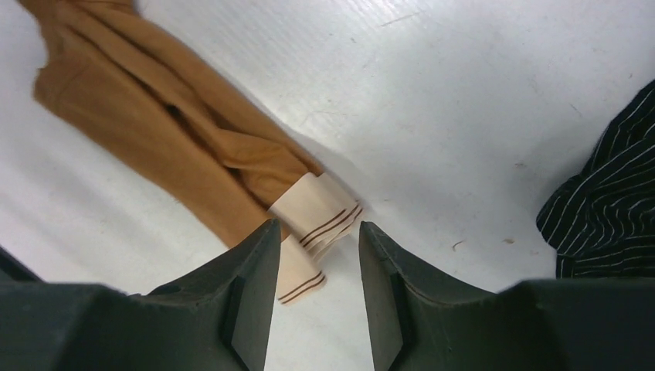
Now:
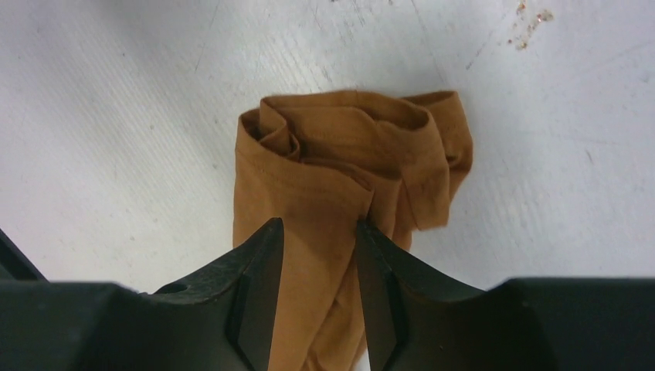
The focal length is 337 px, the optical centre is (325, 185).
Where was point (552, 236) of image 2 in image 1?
[281, 24]
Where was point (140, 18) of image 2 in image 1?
out of view
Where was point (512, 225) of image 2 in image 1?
[250, 32]
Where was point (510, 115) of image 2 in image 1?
out of view
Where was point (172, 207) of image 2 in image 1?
[58, 149]
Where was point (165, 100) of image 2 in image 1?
[14, 61]
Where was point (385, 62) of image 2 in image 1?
out of view
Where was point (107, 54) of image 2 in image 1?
out of view
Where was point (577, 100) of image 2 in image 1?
out of view
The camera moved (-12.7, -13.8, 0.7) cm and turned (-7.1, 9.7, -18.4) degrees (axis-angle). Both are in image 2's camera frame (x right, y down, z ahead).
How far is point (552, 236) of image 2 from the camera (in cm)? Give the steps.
Same point in image 1: (281, 24)
Lens distortion: small
With the camera's turn undone = (281, 24) rotated by (7.1, -9.7, 18.4) degrees = (283, -51)
Parallax in y = -51 − 236 = -287 px
Pixels from centre = -51 − 185 = -236 px
Depth = (focal length × move down − pixels from centre × move ahead) / parallax = (337 × (-13.8) − (-236) × 0.7) / (-287) = (-4650.6 − (-165.2)) / (-287) = -4485.4 / (-287) = 15.6 cm
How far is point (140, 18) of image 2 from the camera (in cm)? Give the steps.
Same point in image 1: out of view, so can't triangulate
Estimated depth ≈ 15.5 cm
